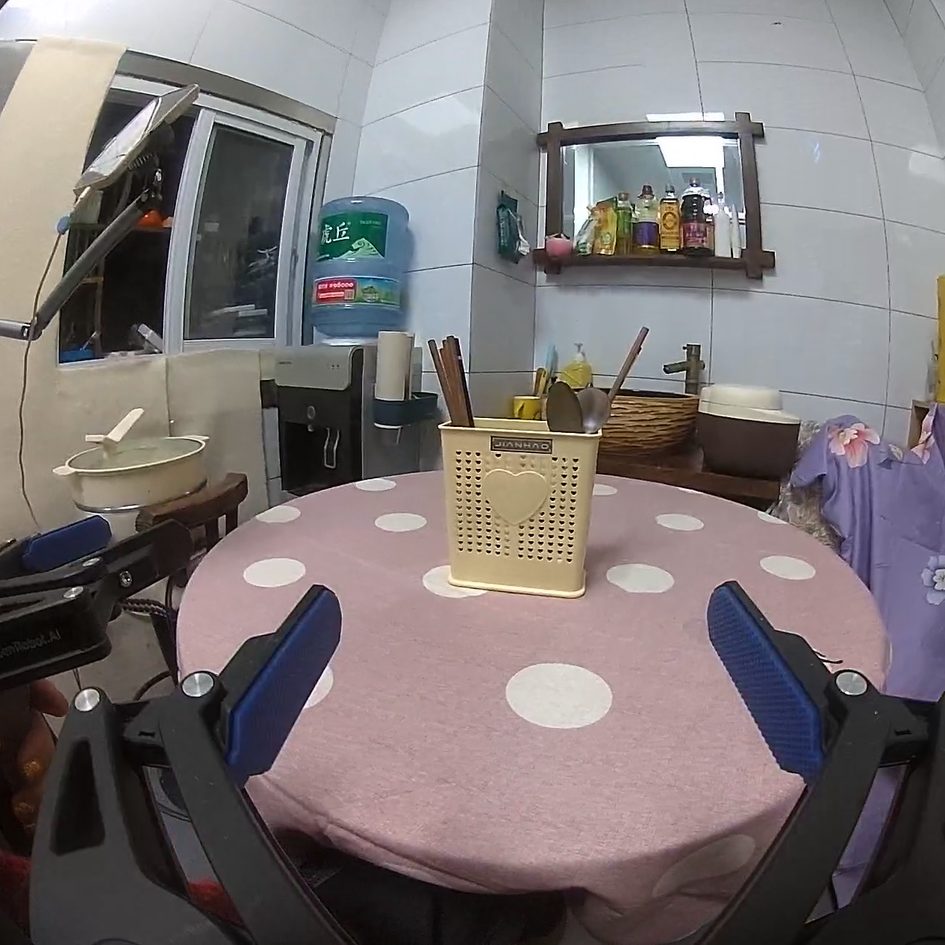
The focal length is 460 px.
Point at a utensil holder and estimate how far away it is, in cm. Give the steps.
Pixel: (516, 481)
Endpoints: (446, 499), (590, 512)
Span in pixels = sqrt((590 - 446)^2 + (512 - 499)^2) = 145 px
Real span: about 13.0 cm
Depth = focal length * real span / span in pixels = 460 * 13.0 / 145 = 41.2 cm
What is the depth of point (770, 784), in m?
0.18
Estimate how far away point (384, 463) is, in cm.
118.0
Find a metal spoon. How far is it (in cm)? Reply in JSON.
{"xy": [561, 401], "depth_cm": 40.6}
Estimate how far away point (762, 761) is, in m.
0.20
